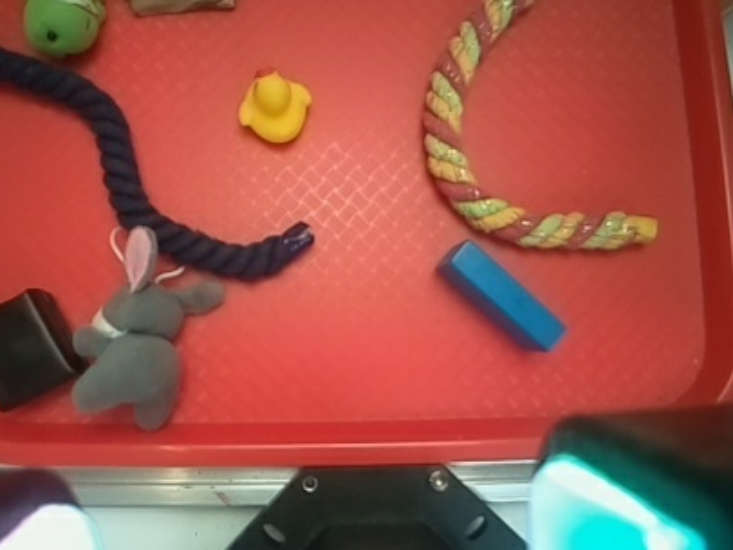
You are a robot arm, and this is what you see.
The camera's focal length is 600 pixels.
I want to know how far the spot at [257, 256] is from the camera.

Relative to the camera, the spot at [257, 256] sits at a depth of 27.8 cm.

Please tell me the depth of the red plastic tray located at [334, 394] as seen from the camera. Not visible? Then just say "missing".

Measured from the camera, the red plastic tray located at [334, 394] is 28.7 cm away.

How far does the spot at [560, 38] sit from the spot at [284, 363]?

The distance separating the spot at [284, 363] and the spot at [560, 38] is roughly 22.0 cm.

